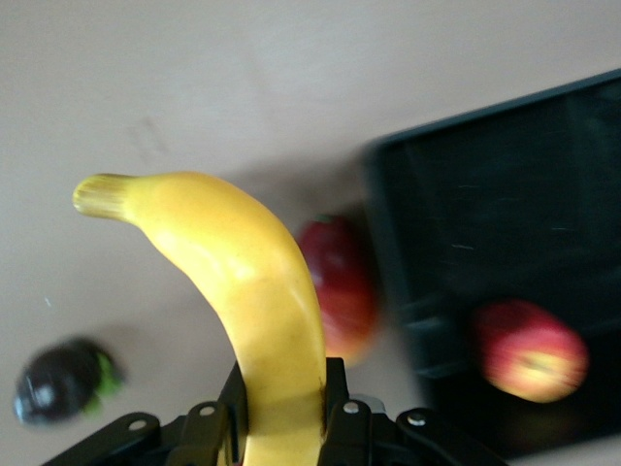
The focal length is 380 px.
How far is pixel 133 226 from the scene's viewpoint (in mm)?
291

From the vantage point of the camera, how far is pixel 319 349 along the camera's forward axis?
133 millimetres

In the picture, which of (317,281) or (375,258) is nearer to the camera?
(317,281)

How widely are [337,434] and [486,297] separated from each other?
0.259 metres

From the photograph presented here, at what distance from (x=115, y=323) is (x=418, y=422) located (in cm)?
28.7

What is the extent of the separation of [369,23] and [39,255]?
30.4 centimetres

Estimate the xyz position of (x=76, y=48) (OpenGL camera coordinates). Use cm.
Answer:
(-16.1, 12.8, -25.3)

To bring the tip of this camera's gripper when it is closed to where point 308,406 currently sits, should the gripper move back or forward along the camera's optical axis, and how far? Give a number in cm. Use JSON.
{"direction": "back", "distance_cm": 3.1}

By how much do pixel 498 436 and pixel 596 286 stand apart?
15.1 centimetres

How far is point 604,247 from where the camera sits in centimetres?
30.7

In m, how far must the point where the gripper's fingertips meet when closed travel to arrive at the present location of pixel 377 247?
0.158

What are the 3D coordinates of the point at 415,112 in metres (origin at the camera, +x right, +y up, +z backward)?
(0.074, 0.091, -0.272)

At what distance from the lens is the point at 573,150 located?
282 millimetres

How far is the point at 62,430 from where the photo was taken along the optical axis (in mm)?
345

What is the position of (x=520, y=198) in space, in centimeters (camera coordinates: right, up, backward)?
(16.2, 3.0, -29.2)

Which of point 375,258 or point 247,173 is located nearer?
point 247,173

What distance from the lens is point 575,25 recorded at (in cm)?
25.9

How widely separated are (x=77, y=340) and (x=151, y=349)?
6.3cm

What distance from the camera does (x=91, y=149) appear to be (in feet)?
0.895

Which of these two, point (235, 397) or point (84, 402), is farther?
point (84, 402)

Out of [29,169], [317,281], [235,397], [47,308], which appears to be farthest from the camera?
[47,308]

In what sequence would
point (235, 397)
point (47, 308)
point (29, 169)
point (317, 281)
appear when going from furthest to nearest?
point (47, 308) > point (29, 169) > point (317, 281) > point (235, 397)

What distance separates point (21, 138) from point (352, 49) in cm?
24.5

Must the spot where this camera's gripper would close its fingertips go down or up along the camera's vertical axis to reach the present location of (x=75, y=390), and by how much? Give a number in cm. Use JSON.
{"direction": "down", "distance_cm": 5.5}

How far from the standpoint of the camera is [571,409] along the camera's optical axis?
0.297 metres

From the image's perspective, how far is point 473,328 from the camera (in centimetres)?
32.5

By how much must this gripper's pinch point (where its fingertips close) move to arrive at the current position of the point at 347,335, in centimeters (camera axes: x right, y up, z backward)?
(3.4, -0.7, -10.0)
